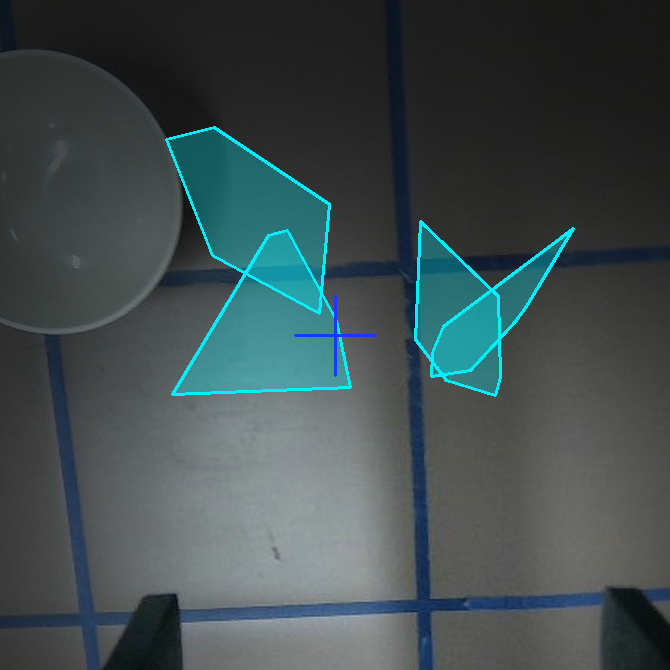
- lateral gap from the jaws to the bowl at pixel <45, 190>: 0.20 m to the left.
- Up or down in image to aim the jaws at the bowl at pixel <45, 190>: Up.
